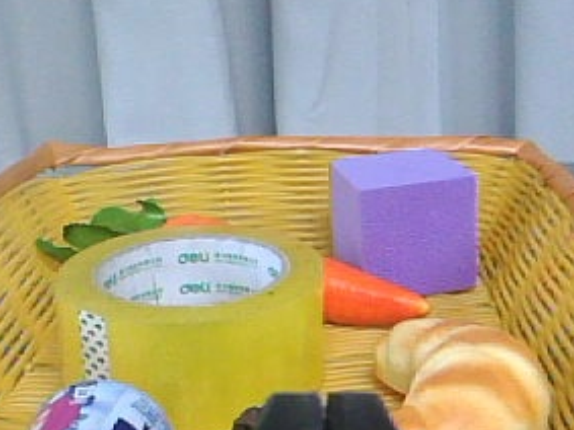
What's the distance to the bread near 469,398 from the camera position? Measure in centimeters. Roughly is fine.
The camera is 32 centimeters from the bread near 469,398.
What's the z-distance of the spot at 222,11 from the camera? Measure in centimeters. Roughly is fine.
It's 73 centimeters away.
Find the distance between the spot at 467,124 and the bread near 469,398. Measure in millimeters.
They're about 471 millimeters apart.
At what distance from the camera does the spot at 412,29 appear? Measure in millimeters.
That's 726 millimeters.
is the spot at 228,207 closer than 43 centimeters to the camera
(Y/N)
N
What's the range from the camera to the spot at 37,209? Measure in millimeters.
Close to 519 millimeters.
